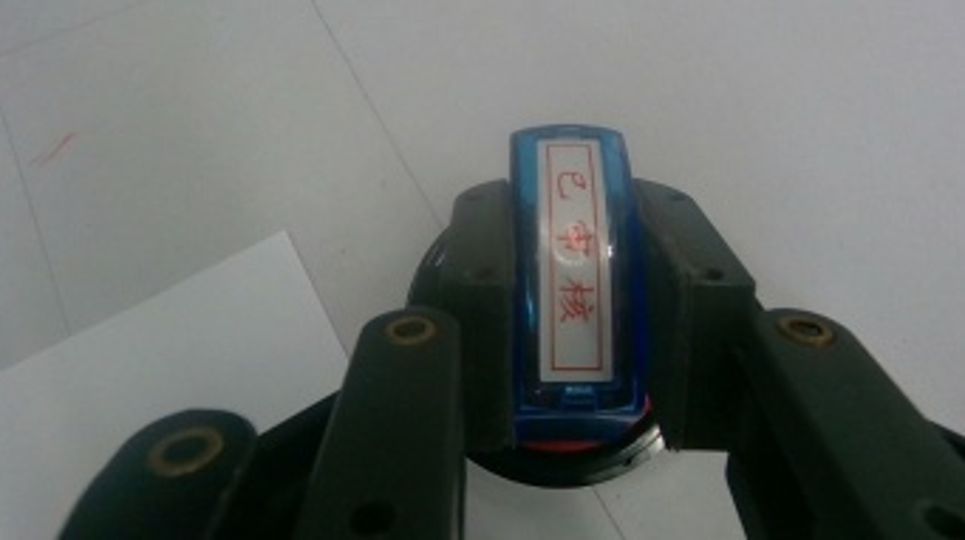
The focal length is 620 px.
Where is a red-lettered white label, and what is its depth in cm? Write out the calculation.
Position in the image: (575, 261)
Opposite edges: (571, 142), (577, 379)
Apparent size = √((577 - 571)² + (379 - 142)²) = 237 px
Real size ≈ 3.3 cm
Distance from the camera = focal length · real size / apparent size = 620 · 3.3 / 237 = 8.6 cm
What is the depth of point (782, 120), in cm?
18.1
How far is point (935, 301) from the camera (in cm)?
16.0
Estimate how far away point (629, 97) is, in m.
0.182
